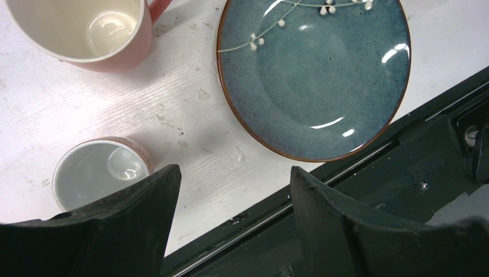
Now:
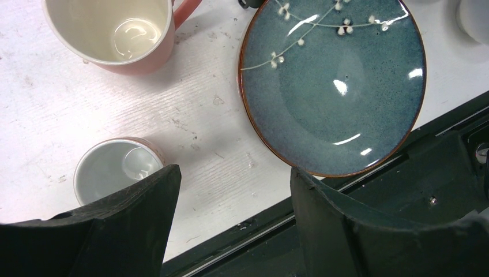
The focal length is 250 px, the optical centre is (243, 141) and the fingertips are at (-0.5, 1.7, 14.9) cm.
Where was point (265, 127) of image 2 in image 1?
[245, 112]
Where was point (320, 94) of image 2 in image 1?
[303, 77]
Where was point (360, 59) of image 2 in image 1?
[344, 40]
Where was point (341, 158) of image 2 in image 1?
[325, 142]
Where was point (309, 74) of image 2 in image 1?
[291, 56]
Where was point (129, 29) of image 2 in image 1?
[105, 23]
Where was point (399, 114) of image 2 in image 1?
[384, 96]
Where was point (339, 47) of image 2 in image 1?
[322, 27]
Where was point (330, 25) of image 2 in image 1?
[311, 4]
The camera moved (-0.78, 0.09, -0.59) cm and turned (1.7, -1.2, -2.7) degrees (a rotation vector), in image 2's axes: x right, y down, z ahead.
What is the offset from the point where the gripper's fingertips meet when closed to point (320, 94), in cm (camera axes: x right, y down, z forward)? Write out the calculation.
Same point in image 1: (303, 77)
Lens distortion: small
Without the rotation = (303, 77) rotated by (-1.7, 1.2, 2.7) degrees = (311, 88)
Parallax in x = 311 - 320 = -9 px, too small to triangulate
Depth ~ 27.5 cm
Right of the camera = (x - centre x) * depth / focal length = (320 - 243) * 27.5 / 250 = 8.5 cm
Down from the camera = (y - centre y) * depth / focal length = (94 - 141) * 27.5 / 250 = -5.2 cm
From the fingertips = (right, down, depth) - fingertips = (8.5, -5.2, 27.5) - (-0.5, 1.7, 14.9) = (9.0, -6.9, 12.6) cm
Between the fingers? no
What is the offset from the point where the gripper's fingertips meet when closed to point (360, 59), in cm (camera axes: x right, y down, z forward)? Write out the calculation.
Same point in image 1: (344, 40)
Lens distortion: small
Without the rotation = (344, 40) rotated by (-1.7, 1.2, 2.7) degrees = (353, 53)
Parallax in x = 353 - 360 = -7 px, too small to triangulate
Depth ~ 28.0 cm
Right of the camera ~ 13.3 cm
Down from the camera ~ -9.2 cm
From the fingertips = (right, down, depth) - fingertips = (13.3, -9.2, 28.0) - (-0.5, 1.7, 14.9) = (13.8, -10.9, 13.1) cm
Between the fingers? no
